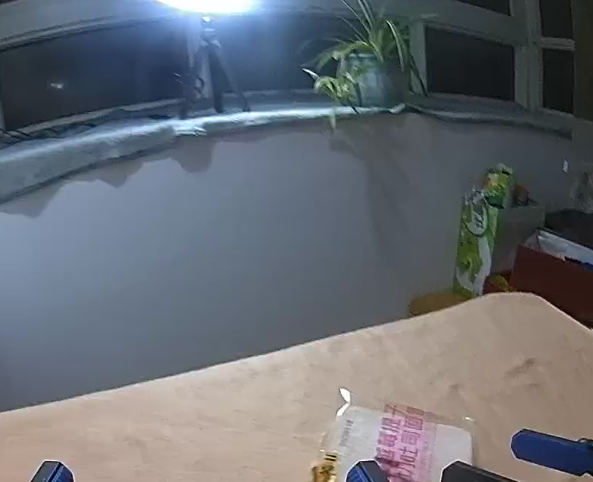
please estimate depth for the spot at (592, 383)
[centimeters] It's roughly 39.2 cm from the lens.
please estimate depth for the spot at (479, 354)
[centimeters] It's roughly 44.8 cm from the lens.
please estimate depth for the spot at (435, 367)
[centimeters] It's roughly 42.8 cm from the lens.
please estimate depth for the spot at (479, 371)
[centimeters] It's roughly 42.0 cm from the lens.
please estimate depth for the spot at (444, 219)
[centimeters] It's roughly 106.0 cm from the lens.
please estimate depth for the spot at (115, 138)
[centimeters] It's roughly 70.4 cm from the lens.
